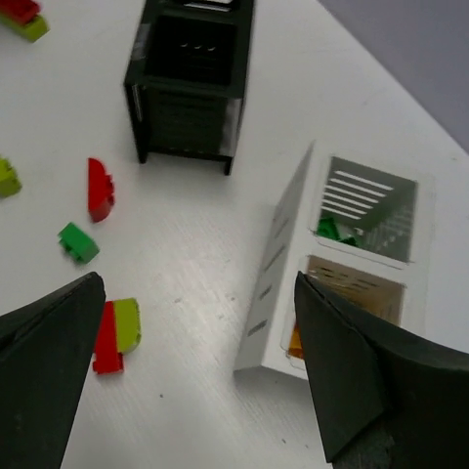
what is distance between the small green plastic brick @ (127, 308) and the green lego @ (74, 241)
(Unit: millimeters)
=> 86 mm
